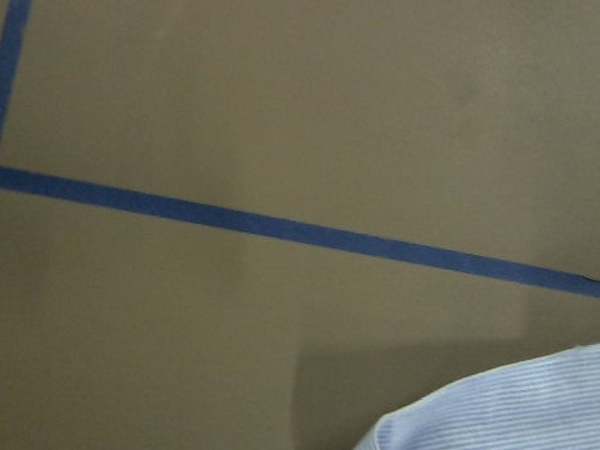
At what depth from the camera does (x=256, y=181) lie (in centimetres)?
27.9

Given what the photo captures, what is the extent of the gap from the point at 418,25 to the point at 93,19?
161 millimetres

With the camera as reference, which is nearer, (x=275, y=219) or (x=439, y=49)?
(x=275, y=219)

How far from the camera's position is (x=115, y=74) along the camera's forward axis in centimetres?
27.5

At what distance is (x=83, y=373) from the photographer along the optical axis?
0.26 m

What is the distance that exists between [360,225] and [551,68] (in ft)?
0.45

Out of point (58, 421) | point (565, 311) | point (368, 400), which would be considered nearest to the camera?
point (58, 421)

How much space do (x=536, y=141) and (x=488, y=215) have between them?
0.161 ft

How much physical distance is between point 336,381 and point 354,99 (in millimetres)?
139

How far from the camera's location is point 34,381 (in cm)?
25.4

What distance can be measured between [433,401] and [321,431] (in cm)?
5.3

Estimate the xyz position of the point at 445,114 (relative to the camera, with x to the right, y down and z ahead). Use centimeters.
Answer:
(7.5, -5.7, 29.8)

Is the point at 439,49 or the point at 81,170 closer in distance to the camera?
the point at 81,170

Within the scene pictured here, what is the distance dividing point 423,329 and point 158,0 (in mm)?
205

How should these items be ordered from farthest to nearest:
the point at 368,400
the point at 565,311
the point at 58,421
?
the point at 565,311
the point at 368,400
the point at 58,421

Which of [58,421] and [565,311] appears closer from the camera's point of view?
[58,421]

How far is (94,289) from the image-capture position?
0.861 ft

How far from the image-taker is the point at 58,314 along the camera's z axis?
0.849 ft

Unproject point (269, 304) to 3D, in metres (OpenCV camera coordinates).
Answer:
(-0.014, 0.037, 0.273)

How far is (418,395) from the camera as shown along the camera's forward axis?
27.9cm

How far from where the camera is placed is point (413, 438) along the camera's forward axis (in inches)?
10.28

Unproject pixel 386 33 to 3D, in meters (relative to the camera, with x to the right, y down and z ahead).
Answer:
(0.045, -0.099, 0.299)

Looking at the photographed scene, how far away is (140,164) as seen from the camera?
27.2 cm
